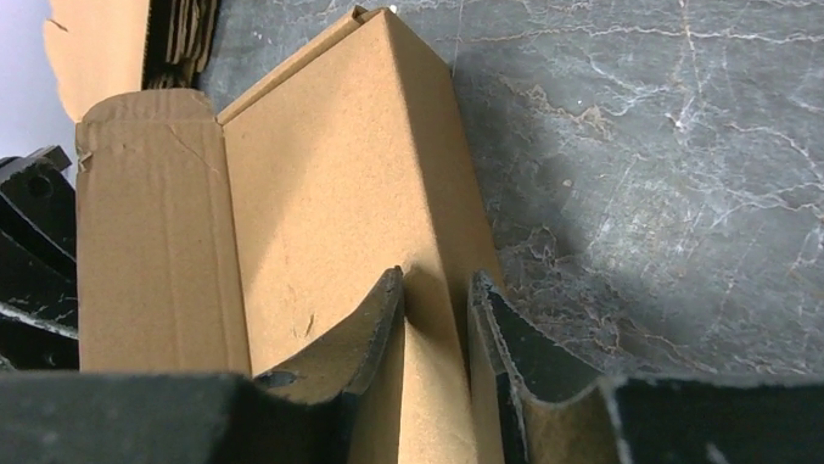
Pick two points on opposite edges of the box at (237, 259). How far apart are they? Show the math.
Real span ≈ 14.3 cm
Edge pixels: (78, 261), (495, 257)
Span in pixels = √((495 − 78)² + (261 − 257)²) = 417 px
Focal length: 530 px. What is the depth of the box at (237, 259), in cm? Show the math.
Distance = focal length × real span / span in pixels = 530 × 14.3 / 417 = 18.2 cm
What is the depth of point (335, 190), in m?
0.168
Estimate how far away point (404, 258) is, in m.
0.151
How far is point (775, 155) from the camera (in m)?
0.132
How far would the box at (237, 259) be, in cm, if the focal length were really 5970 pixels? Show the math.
Distance = focal length × real span / span in pixels = 5970 × 14.3 / 417 = 204.7 cm
